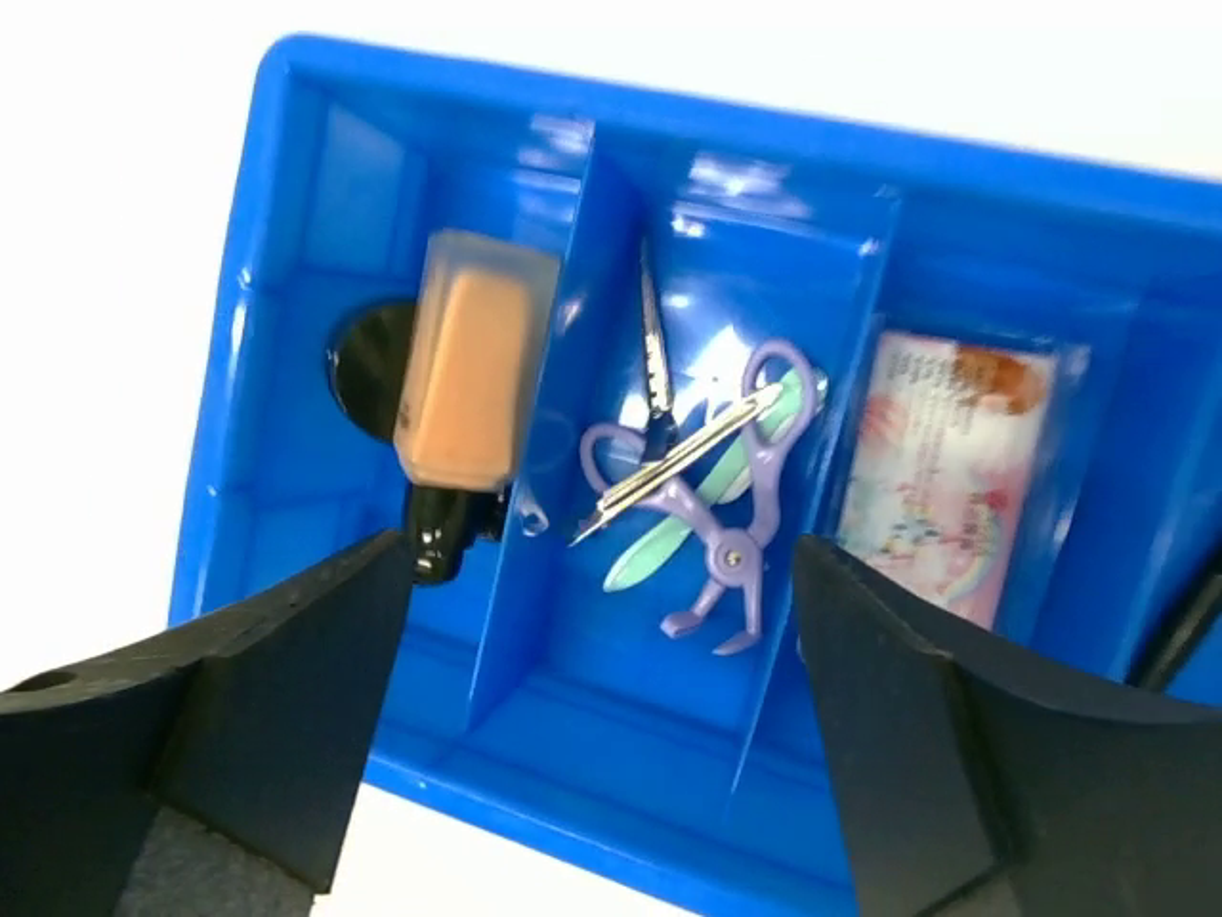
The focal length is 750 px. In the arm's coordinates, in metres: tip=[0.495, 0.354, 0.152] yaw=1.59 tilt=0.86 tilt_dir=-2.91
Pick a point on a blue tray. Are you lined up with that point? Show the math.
Blue tray: pixel (646, 759)
Going straight down, the gripper lands at: (690, 499)
Gap right in the image: about -0.010 m
Gap up in the image: about -0.080 m
Image right, in the arm's axes = (cos(yaw), sin(yaw)) = (cos(1.59), sin(1.59)) = (-0.019, 1.000)
Image up, in the arm's axes = (-sin(yaw), cos(yaw)) = (-1.000, -0.019)
Move = gap right * image right + gap up * image up = -0.010 * (-0.019, 1.000) + (-0.080) * (-1.000, -0.019) = (0.080, -0.008) m
New position = tip + move = (0.495, 0.354) + (0.080, -0.008) = (0.575, 0.346) m
Distance to move = sqrt(0.080^2 + (-0.008)^2) = 0.080 m
Lined up (within 0.02 m)? 0.080 >= 0.02, so no
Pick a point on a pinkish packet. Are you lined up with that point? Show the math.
Pinkish packet: pixel (951, 419)
Going straight down, the gripper lands at: (690, 499)
Gap right in the image: about 0.082 m
Gap up in the image: about 0.026 m
Image right, in the arm's axes = (cos(yaw), sin(yaw)) = (cos(1.59), sin(1.59)) = (-0.019, 1.000)
Image up, in the arm's axes = (-sin(yaw), cos(yaw)) = (-1.000, -0.019)
Move = gap right * image right + gap up * image up = 0.082 * (-0.019, 1.000) + 0.026 * (-1.000, -0.019) = (-0.028, 0.082) m
New position = tip + move = (0.495, 0.354) + (-0.028, 0.082) = (0.467, 0.436) m
Distance to move = sqrt((-0.028)^2 + 0.082^2) = 0.087 m
Lined up (within 0.02 m)? 0.087 >= 0.02, so no
